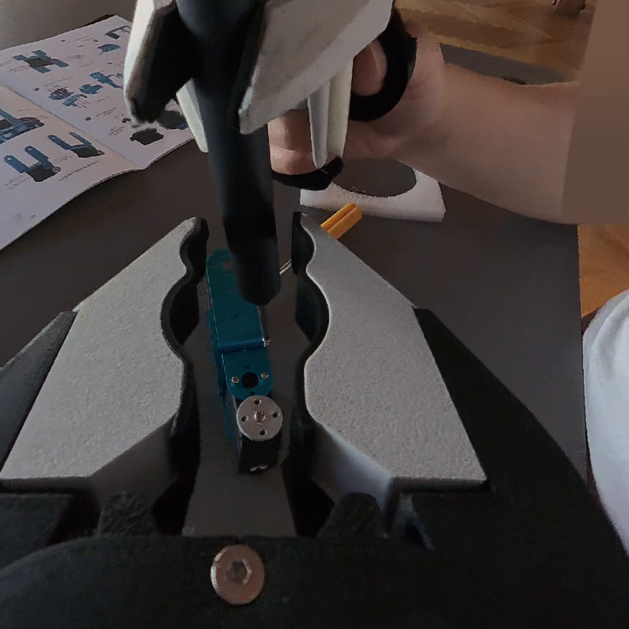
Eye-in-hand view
Question: Is the distance from the camera to the point at <234, 299> greater than the distance to the point at <448, 381>?
Answer: yes

Question: Give an estimate of the distance between the point at <234, 299> and the point at <369, 82>. Measure in cm.
Answer: 13

Question: quick check: the point at <347, 150> or the point at <532, 261> closer to cam?
Answer: point at <347, 150>

